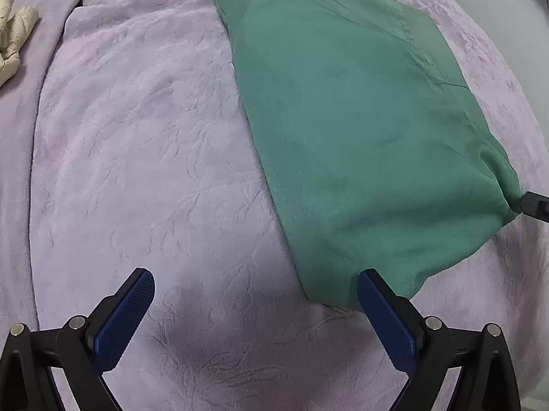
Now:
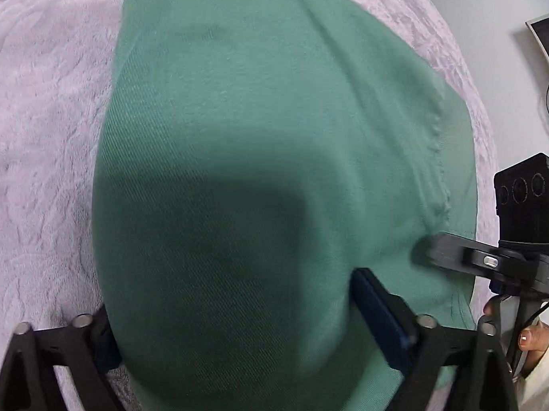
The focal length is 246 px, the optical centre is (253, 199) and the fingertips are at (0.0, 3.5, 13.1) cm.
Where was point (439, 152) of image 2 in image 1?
[413, 39]
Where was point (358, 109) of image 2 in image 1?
[364, 39]
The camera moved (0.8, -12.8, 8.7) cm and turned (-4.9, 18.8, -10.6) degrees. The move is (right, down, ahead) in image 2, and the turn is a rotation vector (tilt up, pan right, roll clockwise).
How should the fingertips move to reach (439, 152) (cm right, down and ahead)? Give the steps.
In image 1: (413, 39)
Lens distortion: too large to triangulate
Depth ≈ 16.3 cm
Right of the camera ≈ 15.8 cm
Down from the camera ≈ -4.0 cm
From the fingertips = (right, down, depth) − fingertips = (15.8, -4.0, 16.3) − (0.0, 3.5, 13.1) = (15.8, -7.5, 3.2) cm
If I closed now, would that point be between the fingertips? no
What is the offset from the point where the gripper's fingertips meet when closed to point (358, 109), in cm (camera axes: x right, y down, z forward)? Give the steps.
In image 1: (364, 39)
Lens distortion: too large to triangulate
Depth ≈ 13.1 cm
Right of the camera ≈ 6.3 cm
Down from the camera ≈ -5.4 cm
From the fingertips = (right, down, depth) − fingertips = (6.3, -5.4, 13.1) − (0.0, 3.5, 13.1) = (6.3, -8.9, 0.0) cm
If I closed now, would that point be between the fingertips? no
